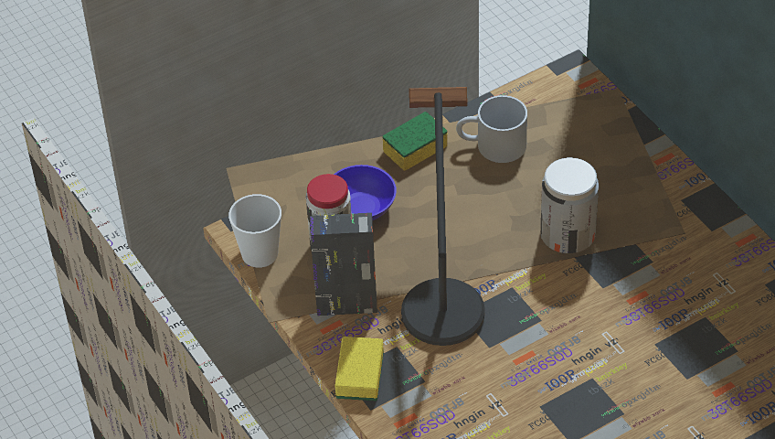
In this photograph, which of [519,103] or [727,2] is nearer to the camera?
[727,2]

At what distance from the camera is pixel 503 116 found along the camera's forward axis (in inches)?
139.39

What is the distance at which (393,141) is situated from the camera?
11.477 feet

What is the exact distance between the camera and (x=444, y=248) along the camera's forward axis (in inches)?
121.89

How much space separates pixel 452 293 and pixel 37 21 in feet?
7.00

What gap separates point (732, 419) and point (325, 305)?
0.65m

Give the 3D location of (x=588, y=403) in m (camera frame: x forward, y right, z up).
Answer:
(3.172, 0.304, -0.280)

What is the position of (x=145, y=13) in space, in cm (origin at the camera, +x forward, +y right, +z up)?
(352.9, -40.8, 34.8)

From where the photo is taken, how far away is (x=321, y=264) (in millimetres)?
3210

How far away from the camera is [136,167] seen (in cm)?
376.3

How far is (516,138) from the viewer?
3.48m

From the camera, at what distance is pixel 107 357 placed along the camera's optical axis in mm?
3257

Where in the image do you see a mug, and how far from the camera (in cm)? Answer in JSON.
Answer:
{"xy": [499, 128], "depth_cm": 355.9}

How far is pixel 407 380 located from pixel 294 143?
0.87m

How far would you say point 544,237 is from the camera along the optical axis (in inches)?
132.77

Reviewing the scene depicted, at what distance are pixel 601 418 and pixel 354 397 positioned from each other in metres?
0.38

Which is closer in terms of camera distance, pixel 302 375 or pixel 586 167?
pixel 586 167

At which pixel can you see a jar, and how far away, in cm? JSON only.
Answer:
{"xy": [568, 206], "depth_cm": 328.1}
